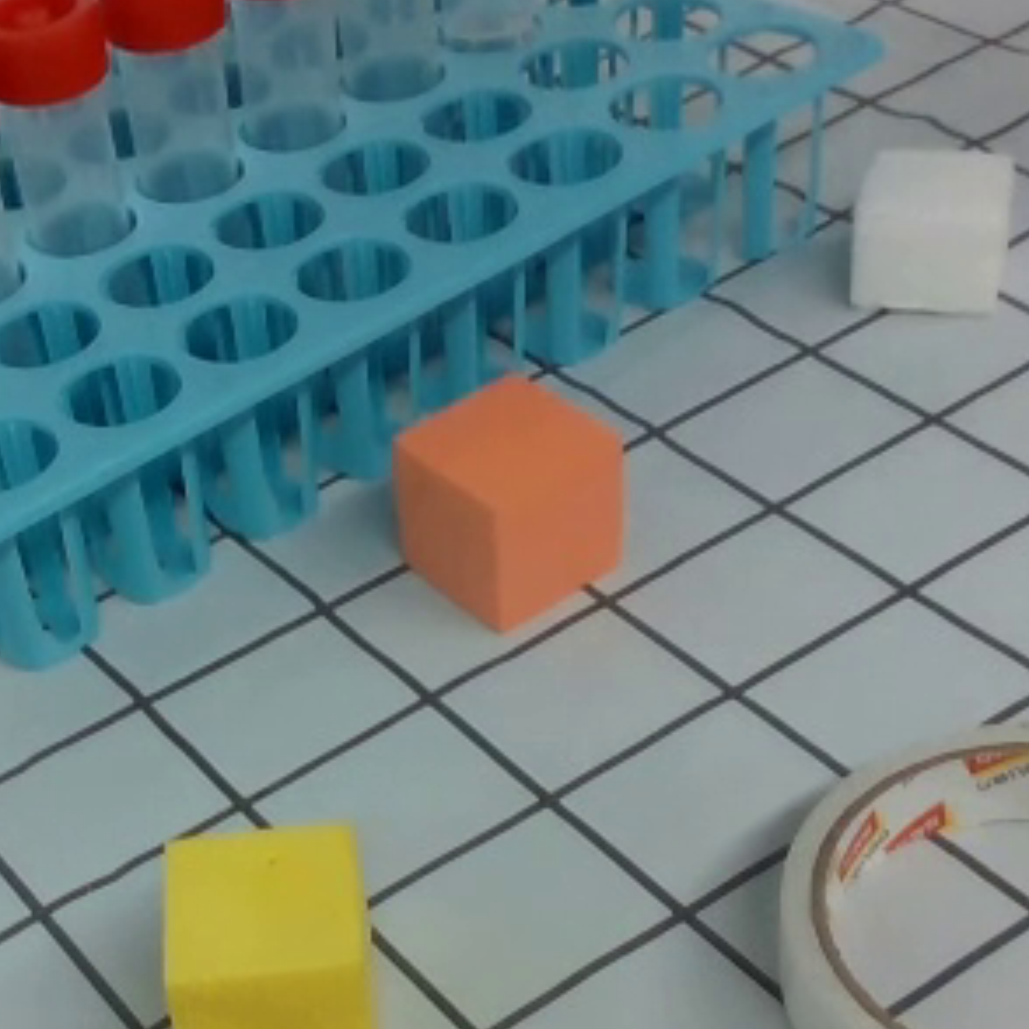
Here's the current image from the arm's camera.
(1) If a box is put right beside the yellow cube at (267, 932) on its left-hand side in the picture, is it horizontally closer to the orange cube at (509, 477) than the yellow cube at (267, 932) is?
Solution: no
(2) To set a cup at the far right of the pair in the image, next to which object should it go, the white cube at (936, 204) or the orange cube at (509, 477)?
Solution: the white cube
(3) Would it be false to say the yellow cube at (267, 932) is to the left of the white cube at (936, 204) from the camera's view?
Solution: no
